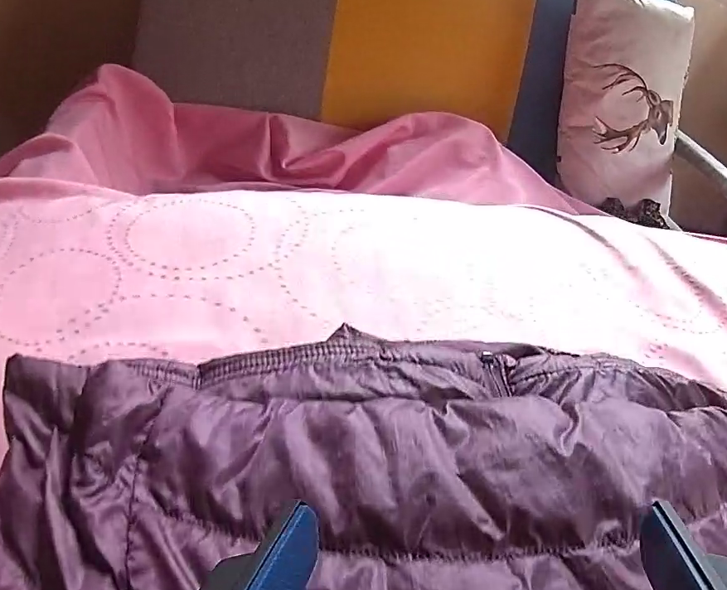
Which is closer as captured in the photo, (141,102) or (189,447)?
(189,447)

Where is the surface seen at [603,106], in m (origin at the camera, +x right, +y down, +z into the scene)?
(0.442, -0.388, 0.874)

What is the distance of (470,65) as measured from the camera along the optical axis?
91.9 cm

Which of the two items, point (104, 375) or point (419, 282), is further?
point (419, 282)

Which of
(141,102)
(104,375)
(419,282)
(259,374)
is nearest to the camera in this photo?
(104,375)

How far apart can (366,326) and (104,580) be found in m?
0.220

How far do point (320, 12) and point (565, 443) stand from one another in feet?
2.957

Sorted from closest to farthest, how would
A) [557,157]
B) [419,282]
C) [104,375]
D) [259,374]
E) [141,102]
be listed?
[104,375] < [259,374] < [419,282] < [141,102] < [557,157]

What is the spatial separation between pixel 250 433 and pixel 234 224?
0.239 m

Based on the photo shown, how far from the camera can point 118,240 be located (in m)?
0.355

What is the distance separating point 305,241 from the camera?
1.229 ft

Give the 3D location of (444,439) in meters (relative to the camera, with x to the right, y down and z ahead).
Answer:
(0.028, 0.050, 0.171)

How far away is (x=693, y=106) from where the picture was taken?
4.226ft

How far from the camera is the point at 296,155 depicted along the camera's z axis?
0.864 meters

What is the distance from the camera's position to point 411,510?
14.8 centimetres

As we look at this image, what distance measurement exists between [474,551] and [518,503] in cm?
2.2

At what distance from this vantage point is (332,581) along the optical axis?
0.431 ft

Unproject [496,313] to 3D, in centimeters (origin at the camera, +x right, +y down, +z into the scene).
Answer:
(9.1, 1.2, 34.0)

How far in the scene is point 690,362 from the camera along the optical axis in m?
0.325

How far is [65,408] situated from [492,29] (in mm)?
978

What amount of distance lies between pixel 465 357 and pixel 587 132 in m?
0.854

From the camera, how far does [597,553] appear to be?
0.132 m

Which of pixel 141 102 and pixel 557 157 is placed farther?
pixel 557 157
